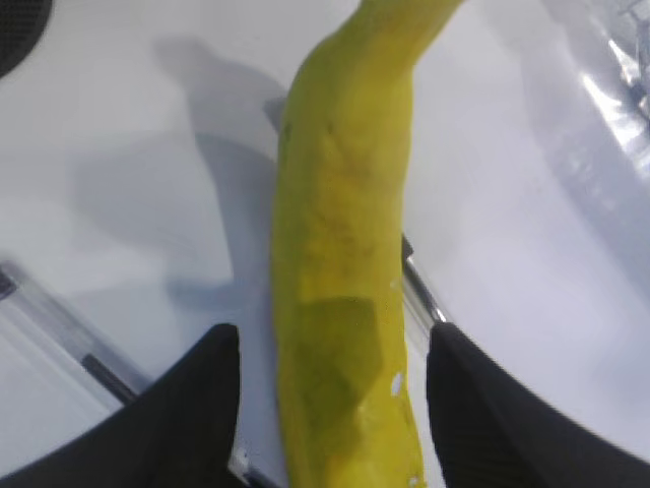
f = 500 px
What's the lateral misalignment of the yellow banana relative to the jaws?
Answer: 0.4 centimetres to the right
